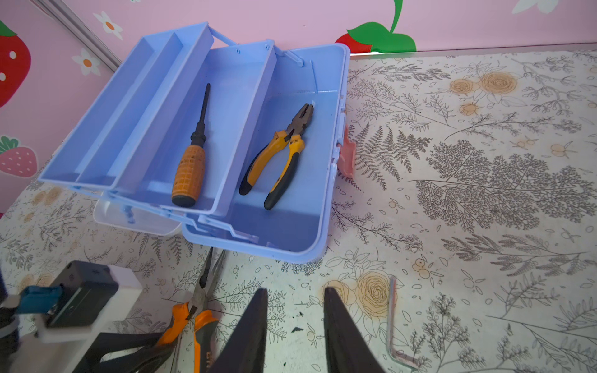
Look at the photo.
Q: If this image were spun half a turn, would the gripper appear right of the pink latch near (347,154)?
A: Yes.
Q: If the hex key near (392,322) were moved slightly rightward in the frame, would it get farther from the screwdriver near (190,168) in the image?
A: Yes.
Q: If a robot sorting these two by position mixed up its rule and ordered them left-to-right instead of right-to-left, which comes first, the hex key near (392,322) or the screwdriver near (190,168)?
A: The screwdriver.
